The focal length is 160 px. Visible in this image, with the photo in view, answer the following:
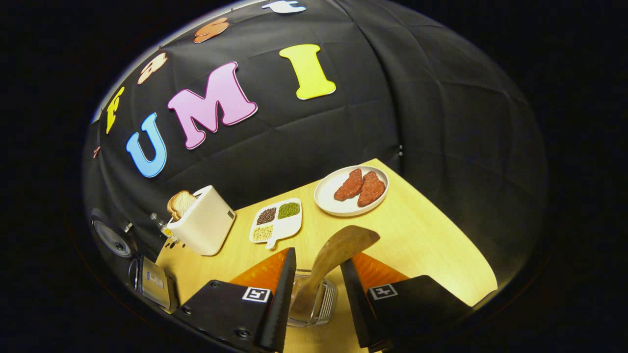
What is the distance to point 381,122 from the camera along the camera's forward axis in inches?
26.05

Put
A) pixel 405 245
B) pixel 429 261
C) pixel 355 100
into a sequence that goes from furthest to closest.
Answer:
pixel 355 100 > pixel 405 245 > pixel 429 261

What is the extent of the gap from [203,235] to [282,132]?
49.8 cm

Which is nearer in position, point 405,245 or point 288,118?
point 405,245

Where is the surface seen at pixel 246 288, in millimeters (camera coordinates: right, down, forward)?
(-40, 71, 64)

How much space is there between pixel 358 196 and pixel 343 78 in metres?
0.553

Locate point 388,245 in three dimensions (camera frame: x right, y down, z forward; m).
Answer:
(0.134, 0.135, 0.244)

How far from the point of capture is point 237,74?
1.379 ft

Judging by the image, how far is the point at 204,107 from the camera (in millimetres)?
446

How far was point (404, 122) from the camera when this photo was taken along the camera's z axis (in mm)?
627

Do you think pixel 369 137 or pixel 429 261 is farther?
pixel 369 137

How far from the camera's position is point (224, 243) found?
0.397 meters

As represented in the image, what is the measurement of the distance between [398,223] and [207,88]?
80.5 cm

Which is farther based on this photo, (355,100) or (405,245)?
(355,100)

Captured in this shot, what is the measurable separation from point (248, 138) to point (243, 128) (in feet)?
0.164

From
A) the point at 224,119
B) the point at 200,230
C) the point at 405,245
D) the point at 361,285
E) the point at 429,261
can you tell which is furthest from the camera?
the point at 224,119

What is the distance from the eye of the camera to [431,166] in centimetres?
60.2

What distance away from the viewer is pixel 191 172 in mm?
545

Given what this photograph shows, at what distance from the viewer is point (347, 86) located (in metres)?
0.548

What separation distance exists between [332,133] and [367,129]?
17.5 cm

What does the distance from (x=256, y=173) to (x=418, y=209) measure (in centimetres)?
59.4

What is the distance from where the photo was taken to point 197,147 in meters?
0.511

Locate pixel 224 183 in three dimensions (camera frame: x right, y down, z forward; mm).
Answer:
(-400, 11, 613)
